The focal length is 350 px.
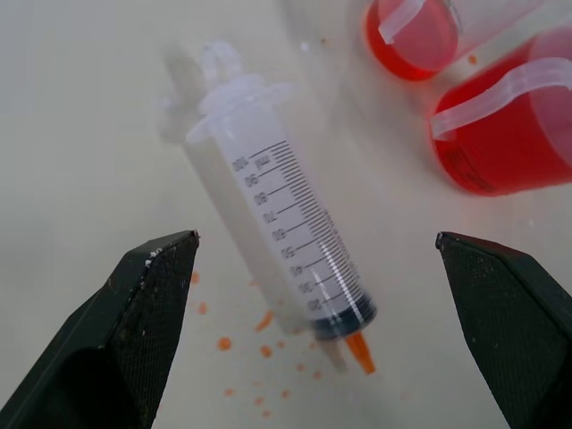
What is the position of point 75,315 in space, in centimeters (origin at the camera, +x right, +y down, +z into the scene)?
(-3.8, 1.8, 6.2)

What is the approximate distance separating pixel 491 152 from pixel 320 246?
11.5cm

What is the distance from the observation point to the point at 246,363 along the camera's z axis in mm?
173

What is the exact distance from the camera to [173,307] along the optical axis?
0.081 m

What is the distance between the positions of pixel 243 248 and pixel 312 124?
0.082 meters

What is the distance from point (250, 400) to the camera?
0.171m

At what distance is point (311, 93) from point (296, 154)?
0.051 meters

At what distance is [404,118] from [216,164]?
0.419ft

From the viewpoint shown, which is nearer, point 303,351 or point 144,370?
point 144,370

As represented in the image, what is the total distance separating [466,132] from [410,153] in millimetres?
36

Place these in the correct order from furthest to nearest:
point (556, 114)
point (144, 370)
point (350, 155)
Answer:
point (350, 155) → point (556, 114) → point (144, 370)

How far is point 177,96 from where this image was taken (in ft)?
0.583

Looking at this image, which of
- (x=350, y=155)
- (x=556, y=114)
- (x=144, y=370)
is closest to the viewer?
(x=144, y=370)

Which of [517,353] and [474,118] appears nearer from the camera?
[517,353]

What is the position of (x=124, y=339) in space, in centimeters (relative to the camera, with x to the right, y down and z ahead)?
(-2.8, 2.2, 6.0)

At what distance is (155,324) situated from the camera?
71 mm

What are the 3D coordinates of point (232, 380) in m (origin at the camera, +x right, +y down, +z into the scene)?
(-0.026, 0.080, 0.169)

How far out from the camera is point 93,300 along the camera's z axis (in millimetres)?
64

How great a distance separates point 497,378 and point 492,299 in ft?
0.054

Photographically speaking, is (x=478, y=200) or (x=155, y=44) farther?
(x=478, y=200)

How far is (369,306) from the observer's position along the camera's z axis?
171 mm

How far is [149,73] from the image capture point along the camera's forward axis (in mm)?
174

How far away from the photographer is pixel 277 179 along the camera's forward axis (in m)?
0.168
